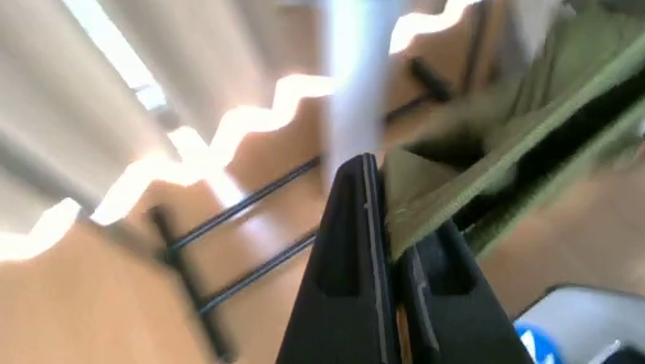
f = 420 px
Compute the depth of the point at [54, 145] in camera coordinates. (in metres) 0.835
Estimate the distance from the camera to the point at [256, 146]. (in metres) 1.057
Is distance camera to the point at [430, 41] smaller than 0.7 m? No.
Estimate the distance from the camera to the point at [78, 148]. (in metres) 0.883
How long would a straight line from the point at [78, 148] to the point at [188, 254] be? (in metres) 0.312
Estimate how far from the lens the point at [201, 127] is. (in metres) 0.991
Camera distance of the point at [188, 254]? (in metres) 0.946
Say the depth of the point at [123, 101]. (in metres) 0.845
